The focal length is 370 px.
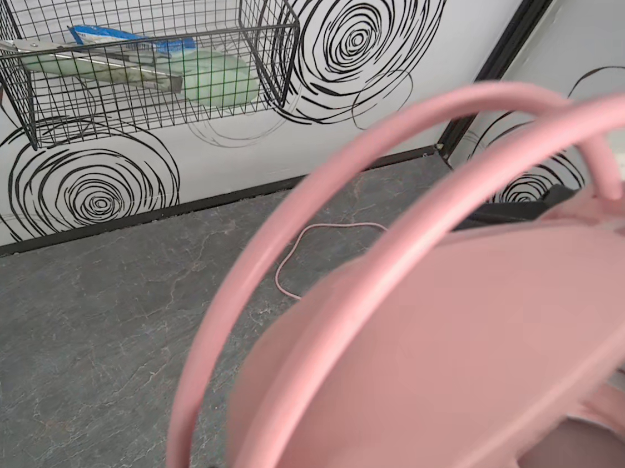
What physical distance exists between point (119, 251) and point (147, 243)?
5.1 cm

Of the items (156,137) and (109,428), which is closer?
(109,428)

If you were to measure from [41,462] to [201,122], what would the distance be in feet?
1.737

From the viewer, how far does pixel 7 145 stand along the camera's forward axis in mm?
482

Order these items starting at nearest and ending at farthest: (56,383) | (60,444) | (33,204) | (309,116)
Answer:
1. (60,444)
2. (56,383)
3. (33,204)
4. (309,116)

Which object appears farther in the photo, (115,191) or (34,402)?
(115,191)

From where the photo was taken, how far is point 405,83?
767 mm

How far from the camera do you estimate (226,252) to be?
647 mm

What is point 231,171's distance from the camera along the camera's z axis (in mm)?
725

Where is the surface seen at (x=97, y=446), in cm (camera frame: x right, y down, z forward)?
(-28.8, 26.7, 43.0)

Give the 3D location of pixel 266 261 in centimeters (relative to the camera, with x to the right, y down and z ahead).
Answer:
(-1.0, 0.5, 7.2)

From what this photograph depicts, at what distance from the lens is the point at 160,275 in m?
0.593

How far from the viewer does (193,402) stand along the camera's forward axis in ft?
0.250

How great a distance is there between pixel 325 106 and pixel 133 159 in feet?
1.171

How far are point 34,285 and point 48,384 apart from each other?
0.540ft

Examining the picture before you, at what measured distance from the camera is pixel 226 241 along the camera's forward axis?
0.661m

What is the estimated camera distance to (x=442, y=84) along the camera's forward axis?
81.5cm

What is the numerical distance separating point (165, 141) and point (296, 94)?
23.7 cm

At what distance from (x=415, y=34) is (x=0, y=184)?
71.5cm

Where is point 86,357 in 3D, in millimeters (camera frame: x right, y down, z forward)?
(-338, 173, 488)

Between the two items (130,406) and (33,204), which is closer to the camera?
(130,406)

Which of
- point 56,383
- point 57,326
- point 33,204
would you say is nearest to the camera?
point 56,383

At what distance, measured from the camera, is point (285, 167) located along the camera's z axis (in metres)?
0.787
